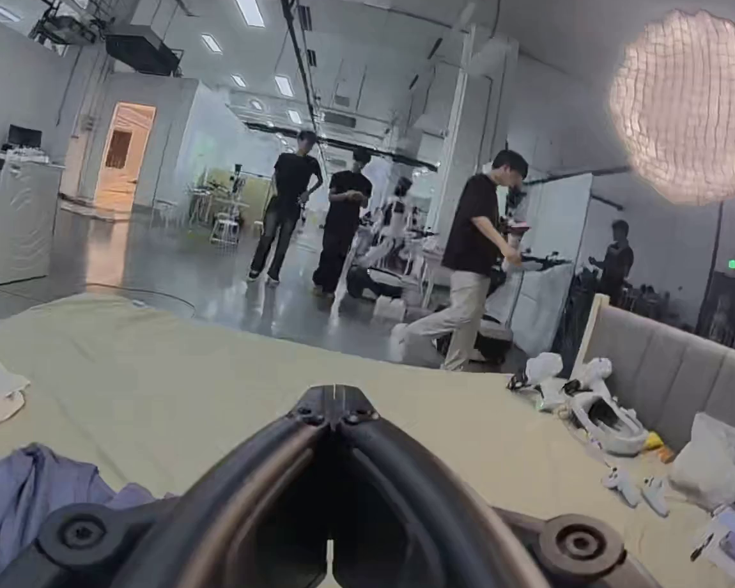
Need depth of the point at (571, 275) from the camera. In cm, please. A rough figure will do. 279
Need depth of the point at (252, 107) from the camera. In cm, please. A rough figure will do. 718
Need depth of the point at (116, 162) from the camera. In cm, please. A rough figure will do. 592
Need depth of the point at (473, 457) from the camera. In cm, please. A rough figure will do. 77
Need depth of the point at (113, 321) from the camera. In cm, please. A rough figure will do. 91
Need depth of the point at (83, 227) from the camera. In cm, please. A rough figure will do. 397
